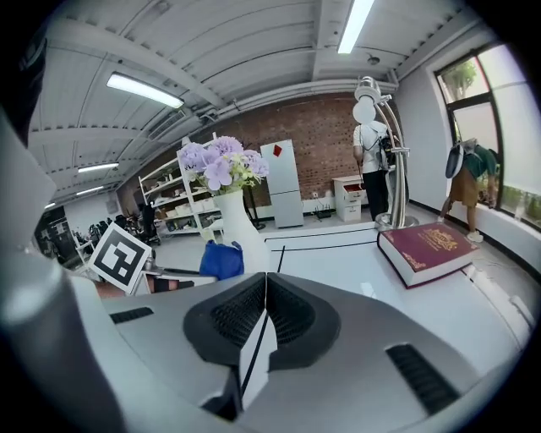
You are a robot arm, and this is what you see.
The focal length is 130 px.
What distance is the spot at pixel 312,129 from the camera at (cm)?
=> about 218 centimeters
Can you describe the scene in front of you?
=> I'm looking through a wide-angle view over a white surface holding a vase of flowers, a hardcover book and a small blue item, with gripper jaws in the foreground. Behind it is a large room with a brick wall, shelves, a fridge-like cabinet and strip lights on the ceiling. A couple of people are standing towards the right, near a tall window.
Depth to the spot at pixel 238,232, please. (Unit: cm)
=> about 24 centimeters
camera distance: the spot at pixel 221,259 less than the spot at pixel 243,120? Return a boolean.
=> true
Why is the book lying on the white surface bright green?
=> The book isn't green; its cover is dark red.
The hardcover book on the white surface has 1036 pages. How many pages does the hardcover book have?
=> The hardcover book has 1036 pages.
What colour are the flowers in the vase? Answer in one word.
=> Purple
